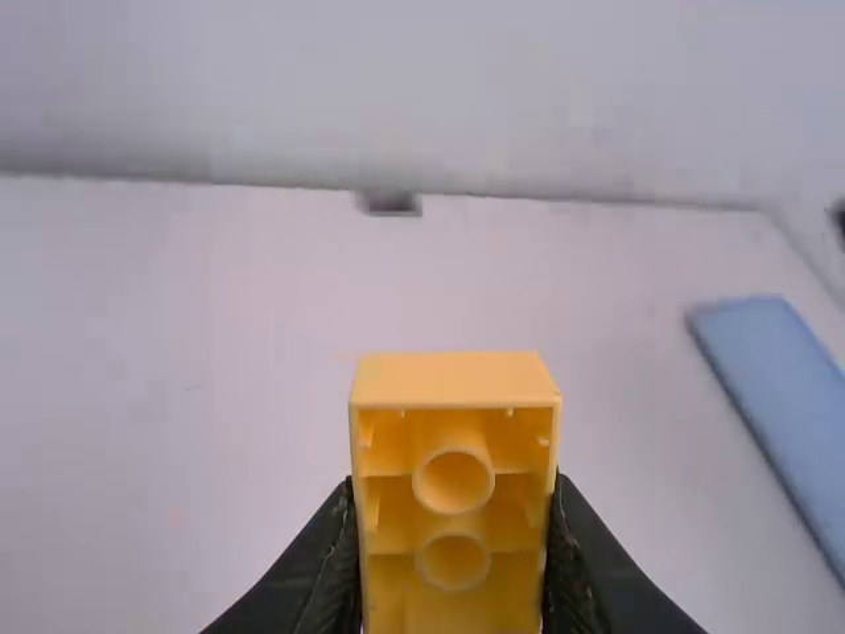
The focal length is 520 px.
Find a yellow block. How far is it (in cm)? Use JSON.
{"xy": [456, 383], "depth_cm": 8.4}
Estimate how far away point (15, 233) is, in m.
0.33
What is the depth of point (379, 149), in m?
0.49
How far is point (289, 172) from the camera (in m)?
0.47
